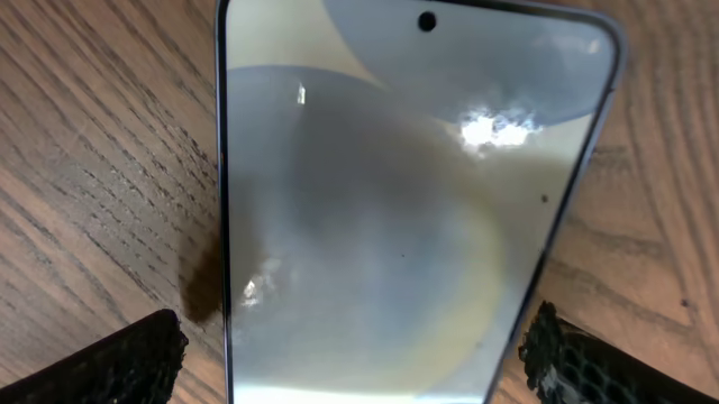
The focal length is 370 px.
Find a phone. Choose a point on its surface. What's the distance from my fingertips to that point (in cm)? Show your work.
Where the fingertips would meet: pixel (356, 331), depth ≈ 9.5 cm
Phone: pixel (412, 108), depth ≈ 7.9 cm
Ahead = object depth − fingertip depth = 7.9 − 9.5 = -1.6 cm
Right of the fingertips ≈ 1.2 cm
Down from the fingertips ≈ -5.4 cm
Total distance = √(ahead² + right² + down²) = √((-1.6)² + 1.2² + (-5.4)²) = 5.8 cm
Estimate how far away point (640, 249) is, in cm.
9.6
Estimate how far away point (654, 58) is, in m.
0.077
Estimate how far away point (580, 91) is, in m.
0.079
